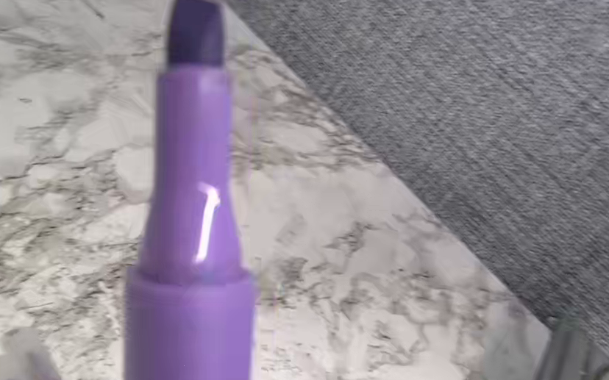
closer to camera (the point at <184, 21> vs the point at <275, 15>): point at <184, 21>
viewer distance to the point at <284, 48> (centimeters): 83.0
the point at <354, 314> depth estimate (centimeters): 42.2
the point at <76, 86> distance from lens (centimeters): 40.3
